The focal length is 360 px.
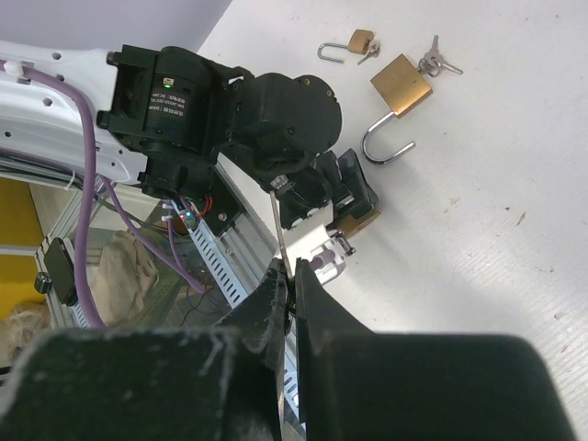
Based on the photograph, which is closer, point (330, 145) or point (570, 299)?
point (330, 145)

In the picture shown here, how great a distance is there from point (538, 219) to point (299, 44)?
1.362 feet

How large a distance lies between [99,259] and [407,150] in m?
0.944

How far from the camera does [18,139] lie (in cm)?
37.5

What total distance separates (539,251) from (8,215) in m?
3.024

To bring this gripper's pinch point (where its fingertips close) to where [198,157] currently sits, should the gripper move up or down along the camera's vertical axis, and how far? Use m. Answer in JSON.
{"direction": "up", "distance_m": 0.069}

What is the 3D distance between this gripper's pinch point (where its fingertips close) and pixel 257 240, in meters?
0.401

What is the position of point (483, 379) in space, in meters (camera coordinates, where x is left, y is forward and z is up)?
(-0.017, 0.032, -0.014)

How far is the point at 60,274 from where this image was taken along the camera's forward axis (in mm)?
803

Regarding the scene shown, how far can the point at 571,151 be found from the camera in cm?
35.0

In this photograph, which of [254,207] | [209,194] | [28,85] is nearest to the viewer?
[28,85]

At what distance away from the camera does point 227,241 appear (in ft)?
1.896

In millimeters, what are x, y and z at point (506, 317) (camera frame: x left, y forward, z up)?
(-213, 358, -95)

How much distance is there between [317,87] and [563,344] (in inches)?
12.78

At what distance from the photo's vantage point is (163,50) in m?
0.263

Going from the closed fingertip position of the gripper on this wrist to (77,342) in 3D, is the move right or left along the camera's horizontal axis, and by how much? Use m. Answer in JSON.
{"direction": "left", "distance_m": 0.019}

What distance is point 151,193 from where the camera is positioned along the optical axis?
51.7 cm

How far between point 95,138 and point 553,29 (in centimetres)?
46.0

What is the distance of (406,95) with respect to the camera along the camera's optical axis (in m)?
0.434

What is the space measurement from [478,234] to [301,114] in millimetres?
249

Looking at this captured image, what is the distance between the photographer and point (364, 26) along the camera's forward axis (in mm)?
497

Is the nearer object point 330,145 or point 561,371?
point 330,145

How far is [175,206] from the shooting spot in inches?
25.86

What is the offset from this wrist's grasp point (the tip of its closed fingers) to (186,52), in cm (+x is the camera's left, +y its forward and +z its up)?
(7.9, 11.5, 14.4)

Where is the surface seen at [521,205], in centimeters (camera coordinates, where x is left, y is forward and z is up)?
(-23.3, 36.5, 1.8)

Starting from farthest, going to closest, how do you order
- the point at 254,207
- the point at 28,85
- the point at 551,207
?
1. the point at 254,207
2. the point at 551,207
3. the point at 28,85

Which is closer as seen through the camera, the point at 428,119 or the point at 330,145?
the point at 330,145
